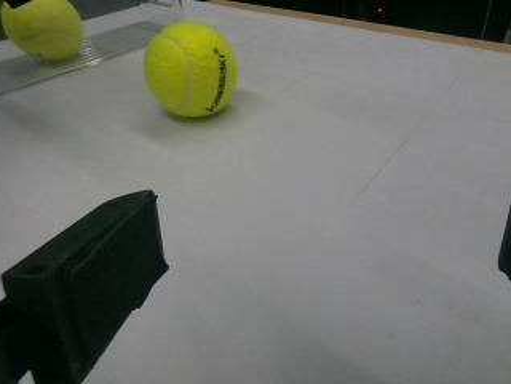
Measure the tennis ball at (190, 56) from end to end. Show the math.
Actual span ~ 6.3 cm
Edges: (190, 21), (190, 116)
Apparent span = 116 - 21 = 95 px
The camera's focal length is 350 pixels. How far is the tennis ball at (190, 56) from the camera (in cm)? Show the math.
Depth = focal length * actual span / apparent span = 350 * 6.3 / 95 = 23.2 cm
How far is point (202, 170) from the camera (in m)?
0.22
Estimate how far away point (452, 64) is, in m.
0.33
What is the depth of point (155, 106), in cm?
28.3
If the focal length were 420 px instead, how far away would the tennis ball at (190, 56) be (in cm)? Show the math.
Depth = focal length * actual span / apparent span = 420 * 6.3 / 95 = 27.9 cm
